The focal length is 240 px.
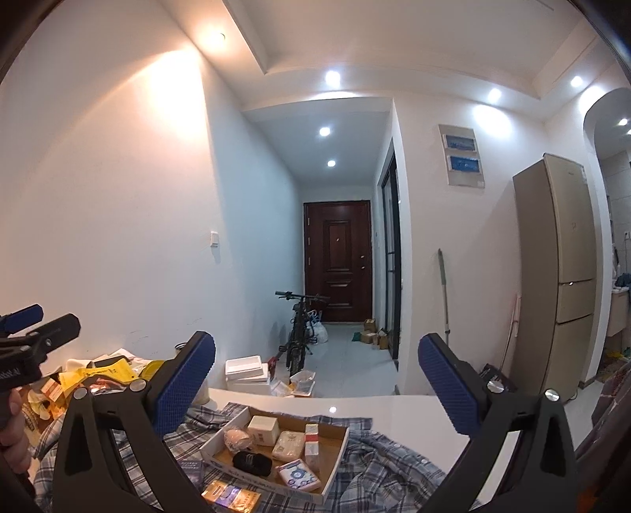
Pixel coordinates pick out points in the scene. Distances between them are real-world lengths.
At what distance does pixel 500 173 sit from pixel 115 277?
7.981 ft

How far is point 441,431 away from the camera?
39.2 centimetres

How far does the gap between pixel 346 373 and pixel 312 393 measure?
509mm

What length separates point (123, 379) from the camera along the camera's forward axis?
45.6 centimetres

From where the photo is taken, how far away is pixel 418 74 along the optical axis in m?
1.288

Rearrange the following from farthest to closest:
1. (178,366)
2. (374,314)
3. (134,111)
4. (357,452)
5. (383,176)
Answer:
(374,314), (383,176), (134,111), (357,452), (178,366)

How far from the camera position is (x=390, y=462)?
30.6cm

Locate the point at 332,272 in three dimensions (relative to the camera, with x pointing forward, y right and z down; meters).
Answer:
(4.313, 0.325, 0.156)

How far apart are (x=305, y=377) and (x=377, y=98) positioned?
89.17 inches

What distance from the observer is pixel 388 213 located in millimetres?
2943

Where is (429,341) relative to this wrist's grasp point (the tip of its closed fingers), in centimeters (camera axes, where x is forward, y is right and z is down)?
(-3.3, 5.1, -0.1)

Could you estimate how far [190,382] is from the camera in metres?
0.081

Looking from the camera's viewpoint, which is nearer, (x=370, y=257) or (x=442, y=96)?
(x=442, y=96)

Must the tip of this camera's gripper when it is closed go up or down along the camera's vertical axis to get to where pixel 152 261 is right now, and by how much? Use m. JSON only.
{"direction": "up", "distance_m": 0.048}

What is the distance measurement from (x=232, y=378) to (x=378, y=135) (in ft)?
8.462

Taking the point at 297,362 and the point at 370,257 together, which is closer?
the point at 297,362

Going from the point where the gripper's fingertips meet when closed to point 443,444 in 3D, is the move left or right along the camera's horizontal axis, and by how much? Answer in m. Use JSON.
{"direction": "right", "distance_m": 0.267}

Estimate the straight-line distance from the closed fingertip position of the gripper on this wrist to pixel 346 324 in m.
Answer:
4.214

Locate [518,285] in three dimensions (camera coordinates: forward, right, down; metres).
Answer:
(1.361, 1.565, 0.164)

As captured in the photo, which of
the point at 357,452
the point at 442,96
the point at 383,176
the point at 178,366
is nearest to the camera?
the point at 178,366

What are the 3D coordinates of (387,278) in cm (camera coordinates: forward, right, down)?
(312.7, 97.8, 19.0)

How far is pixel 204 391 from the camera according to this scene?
53.8 centimetres

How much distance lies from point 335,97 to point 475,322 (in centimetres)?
200.1

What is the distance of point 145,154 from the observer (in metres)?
0.797

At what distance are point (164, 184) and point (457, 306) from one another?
1.900m

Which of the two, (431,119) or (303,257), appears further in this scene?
(303,257)

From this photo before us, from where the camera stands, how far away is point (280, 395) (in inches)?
62.01
